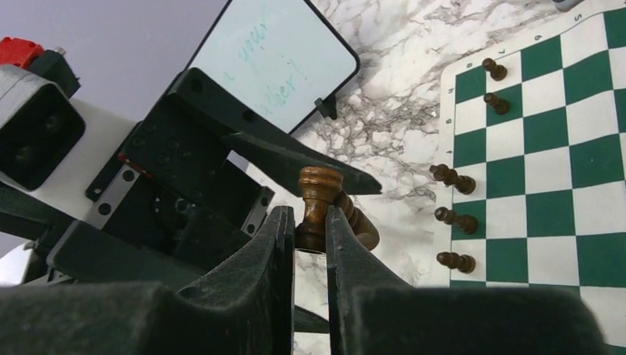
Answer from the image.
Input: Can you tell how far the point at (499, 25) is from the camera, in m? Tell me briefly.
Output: The point at (499, 25) sits 0.408 meters from the camera.
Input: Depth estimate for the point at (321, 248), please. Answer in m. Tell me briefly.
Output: In camera coordinates, the point at (321, 248) has a depth of 0.142 meters.
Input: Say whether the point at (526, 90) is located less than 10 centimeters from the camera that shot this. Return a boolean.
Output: False
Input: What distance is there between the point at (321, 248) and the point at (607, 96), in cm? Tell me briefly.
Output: Measured point to point, the point at (321, 248) and the point at (607, 96) are 29.2 centimeters apart.
